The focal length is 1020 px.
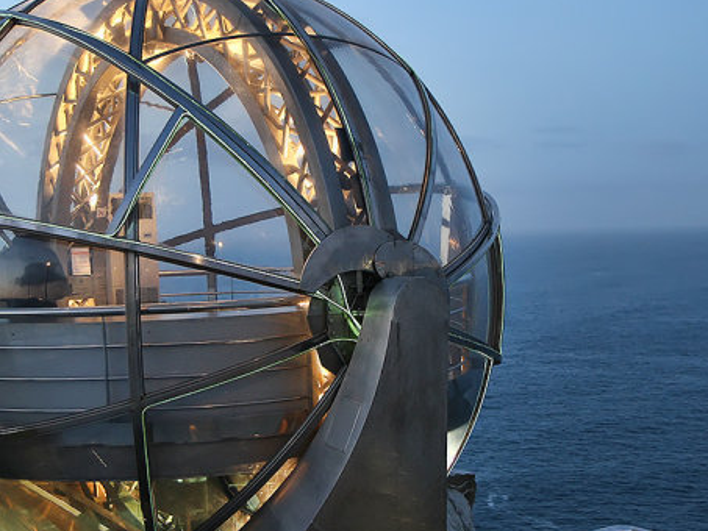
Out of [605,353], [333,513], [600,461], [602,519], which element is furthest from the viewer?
[605,353]

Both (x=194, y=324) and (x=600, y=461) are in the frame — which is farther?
(x=600, y=461)

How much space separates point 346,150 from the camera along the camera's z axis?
7.36m

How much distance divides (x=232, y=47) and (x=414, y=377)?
2726 mm

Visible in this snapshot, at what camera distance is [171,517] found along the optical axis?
23.5ft

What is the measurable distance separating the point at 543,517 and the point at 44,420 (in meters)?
30.9

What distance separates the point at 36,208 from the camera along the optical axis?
704 centimetres

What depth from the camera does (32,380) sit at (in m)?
7.11

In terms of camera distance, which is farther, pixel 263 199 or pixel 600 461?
pixel 600 461

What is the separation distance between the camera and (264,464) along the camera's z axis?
7.22m

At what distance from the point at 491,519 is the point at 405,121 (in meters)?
29.2

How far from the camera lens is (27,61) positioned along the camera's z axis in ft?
25.0

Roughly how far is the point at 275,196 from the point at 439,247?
4.98 feet

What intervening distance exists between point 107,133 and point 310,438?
259 cm

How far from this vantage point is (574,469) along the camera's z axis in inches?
1665

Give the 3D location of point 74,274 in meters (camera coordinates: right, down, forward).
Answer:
(-1.91, 0.06, 6.90)

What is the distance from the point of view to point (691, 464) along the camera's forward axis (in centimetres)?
4433

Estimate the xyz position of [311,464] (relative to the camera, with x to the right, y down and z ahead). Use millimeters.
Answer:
(-297, 1399, 7123)

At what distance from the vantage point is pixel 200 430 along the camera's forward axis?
7072 millimetres

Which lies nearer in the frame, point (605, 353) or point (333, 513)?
point (333, 513)

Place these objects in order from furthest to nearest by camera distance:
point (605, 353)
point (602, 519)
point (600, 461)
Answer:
1. point (605, 353)
2. point (600, 461)
3. point (602, 519)

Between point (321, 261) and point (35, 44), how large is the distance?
9.23ft

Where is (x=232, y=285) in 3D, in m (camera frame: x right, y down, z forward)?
(-0.84, 0.13, 6.97)
